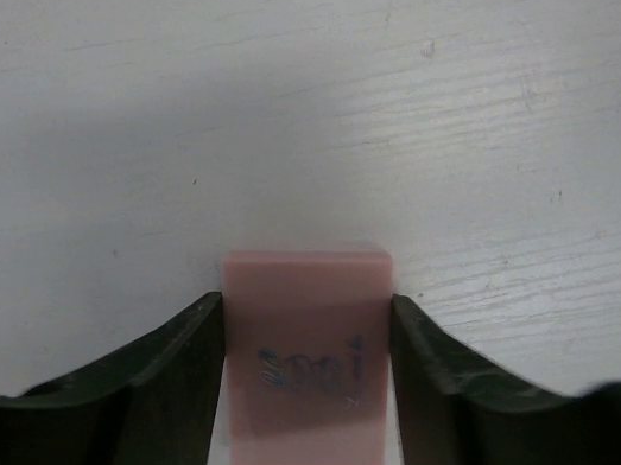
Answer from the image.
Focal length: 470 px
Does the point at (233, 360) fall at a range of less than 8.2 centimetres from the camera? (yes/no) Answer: no
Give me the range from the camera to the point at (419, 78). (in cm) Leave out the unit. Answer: 14
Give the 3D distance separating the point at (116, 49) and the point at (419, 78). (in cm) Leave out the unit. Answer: 9
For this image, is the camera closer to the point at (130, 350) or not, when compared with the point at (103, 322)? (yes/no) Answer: yes
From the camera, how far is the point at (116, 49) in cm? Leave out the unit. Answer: 14
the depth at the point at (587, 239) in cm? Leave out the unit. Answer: 15
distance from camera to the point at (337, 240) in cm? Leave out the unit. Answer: 15
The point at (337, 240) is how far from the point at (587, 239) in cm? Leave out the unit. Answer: 8
